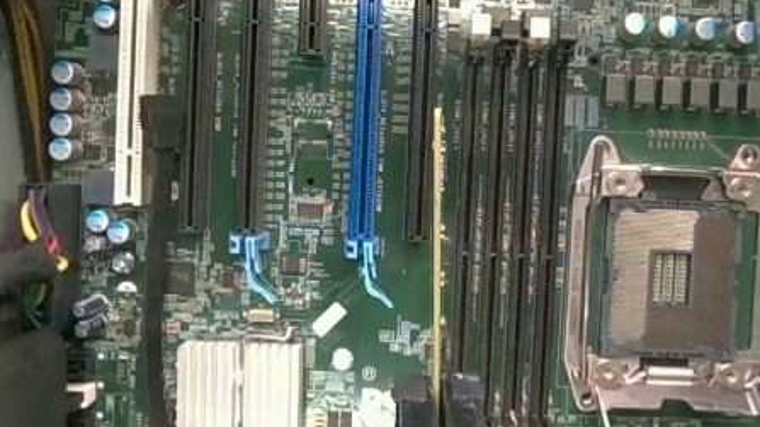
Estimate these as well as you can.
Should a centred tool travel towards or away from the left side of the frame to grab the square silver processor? away from
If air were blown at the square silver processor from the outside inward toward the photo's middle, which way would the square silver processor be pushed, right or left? left
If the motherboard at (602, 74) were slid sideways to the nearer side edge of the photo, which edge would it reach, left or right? right
